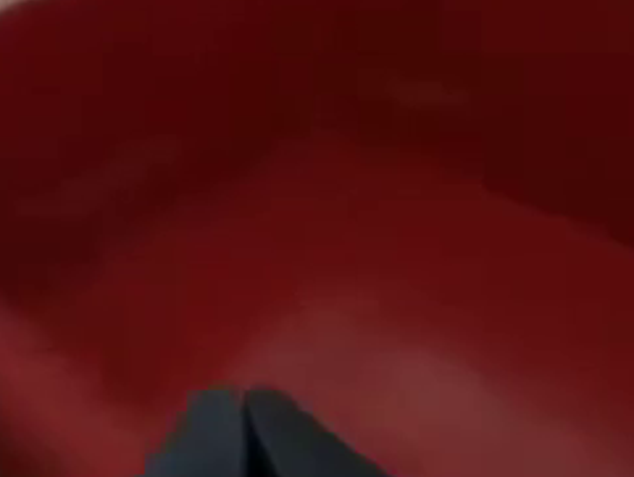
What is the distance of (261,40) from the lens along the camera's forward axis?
1.760 ft

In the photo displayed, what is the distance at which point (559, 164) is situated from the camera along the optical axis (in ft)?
1.592

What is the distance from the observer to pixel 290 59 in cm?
55.8

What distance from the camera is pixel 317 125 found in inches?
22.83

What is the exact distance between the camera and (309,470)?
81 mm

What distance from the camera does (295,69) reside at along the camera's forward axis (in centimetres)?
56.2

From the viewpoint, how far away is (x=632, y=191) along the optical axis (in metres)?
0.464

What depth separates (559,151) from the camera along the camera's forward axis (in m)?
0.482
